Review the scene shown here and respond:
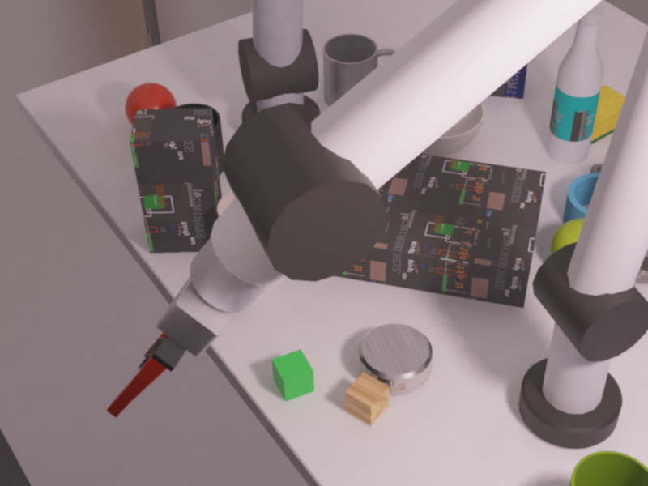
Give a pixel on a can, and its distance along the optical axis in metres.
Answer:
[396,357], 1.200 metres

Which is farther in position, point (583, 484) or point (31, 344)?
point (31, 344)

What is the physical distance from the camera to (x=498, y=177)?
1386 mm

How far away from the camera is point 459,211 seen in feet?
4.39

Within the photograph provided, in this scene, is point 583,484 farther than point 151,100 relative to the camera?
No

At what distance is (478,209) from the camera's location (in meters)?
1.34

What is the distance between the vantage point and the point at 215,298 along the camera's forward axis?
0.76 metres

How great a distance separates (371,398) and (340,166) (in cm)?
53.3

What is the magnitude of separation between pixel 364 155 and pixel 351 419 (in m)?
0.56

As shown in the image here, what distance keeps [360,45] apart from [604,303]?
72.9 cm

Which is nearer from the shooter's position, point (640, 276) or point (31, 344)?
point (640, 276)

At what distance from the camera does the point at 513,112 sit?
1593 millimetres

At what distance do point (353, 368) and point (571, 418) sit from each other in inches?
10.02

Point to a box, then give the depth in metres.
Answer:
(176, 176), 1.297 metres

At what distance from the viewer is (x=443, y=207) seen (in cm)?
134.5

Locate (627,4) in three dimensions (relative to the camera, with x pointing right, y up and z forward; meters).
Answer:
(1.016, 0.799, 3.556)

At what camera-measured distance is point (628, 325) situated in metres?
1.03

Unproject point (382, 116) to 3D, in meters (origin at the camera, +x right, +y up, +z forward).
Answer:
(0.038, 0.082, 0.687)

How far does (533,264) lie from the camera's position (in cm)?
135.5
